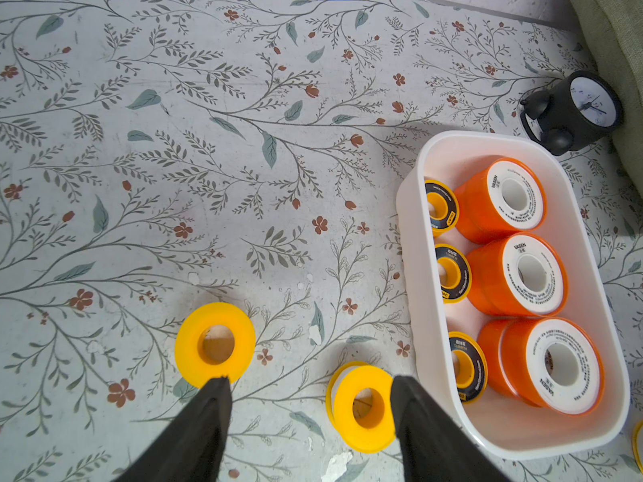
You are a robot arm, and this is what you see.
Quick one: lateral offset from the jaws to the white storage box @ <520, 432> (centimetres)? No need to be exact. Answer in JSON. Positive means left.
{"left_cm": -16}
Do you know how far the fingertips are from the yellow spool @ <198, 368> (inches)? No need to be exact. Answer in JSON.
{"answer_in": 6}
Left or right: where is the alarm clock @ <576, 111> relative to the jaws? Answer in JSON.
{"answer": "right"}
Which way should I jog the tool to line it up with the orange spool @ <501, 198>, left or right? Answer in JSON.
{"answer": "right"}
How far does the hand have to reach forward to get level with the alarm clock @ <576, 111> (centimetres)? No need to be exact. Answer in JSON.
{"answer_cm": 29}
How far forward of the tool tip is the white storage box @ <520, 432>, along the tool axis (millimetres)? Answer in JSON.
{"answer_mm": 62}
